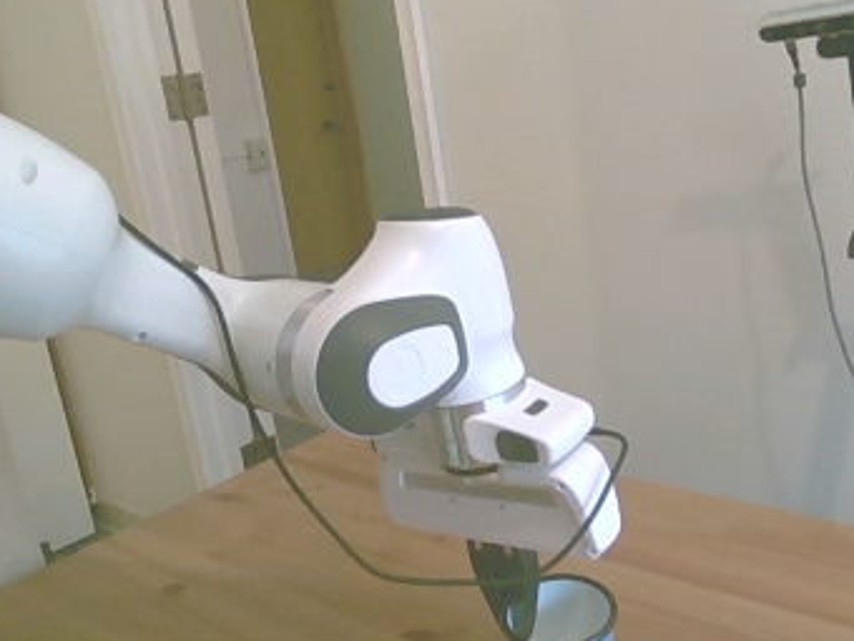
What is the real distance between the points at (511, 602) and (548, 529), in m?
0.094
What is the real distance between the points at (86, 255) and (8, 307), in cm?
4.3
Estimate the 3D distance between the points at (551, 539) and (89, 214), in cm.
38.3
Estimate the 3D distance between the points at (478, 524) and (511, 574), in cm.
4.8
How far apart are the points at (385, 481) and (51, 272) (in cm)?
36.6
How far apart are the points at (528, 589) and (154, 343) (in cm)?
33.2
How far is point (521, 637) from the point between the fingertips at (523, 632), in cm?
1.4
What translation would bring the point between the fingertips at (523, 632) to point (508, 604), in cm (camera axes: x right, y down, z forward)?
-1.2, -2.6, -1.4
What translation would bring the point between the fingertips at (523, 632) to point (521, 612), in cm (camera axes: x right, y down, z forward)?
-0.2, -2.3, -2.3
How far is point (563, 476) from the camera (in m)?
0.664
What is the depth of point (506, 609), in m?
0.762
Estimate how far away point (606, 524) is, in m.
0.681
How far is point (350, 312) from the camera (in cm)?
60.0
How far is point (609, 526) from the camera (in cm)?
68.3
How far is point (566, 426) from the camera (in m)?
0.670
